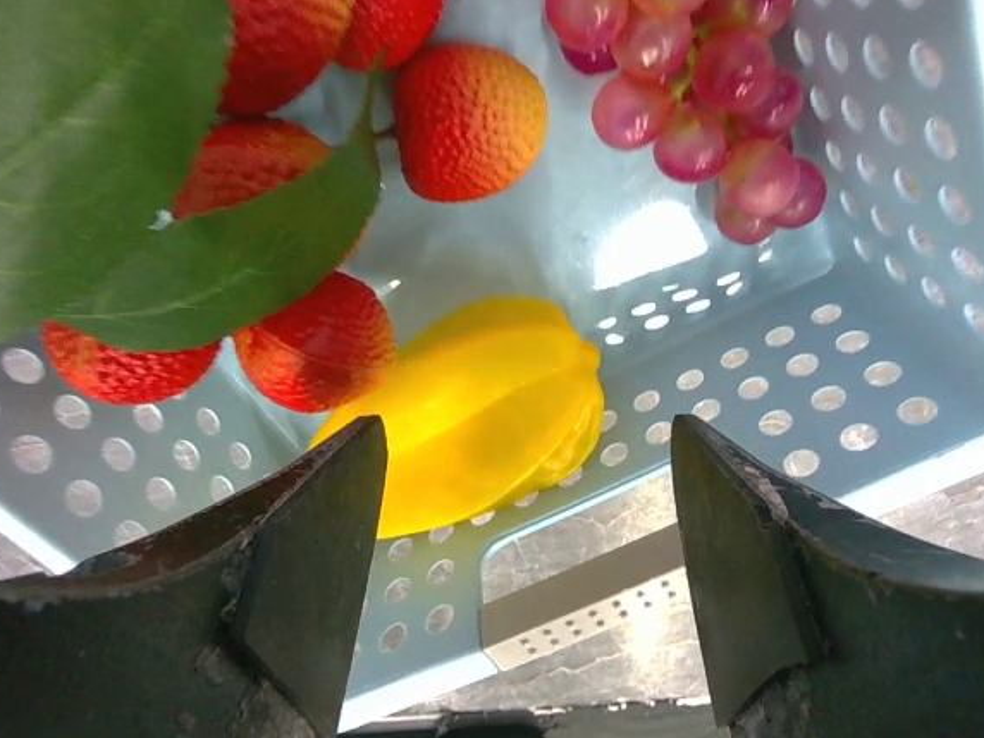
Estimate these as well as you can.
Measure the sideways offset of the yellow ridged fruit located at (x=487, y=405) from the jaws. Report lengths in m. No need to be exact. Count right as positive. -0.01
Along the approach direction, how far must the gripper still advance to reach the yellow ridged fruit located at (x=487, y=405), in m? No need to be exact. 0.02
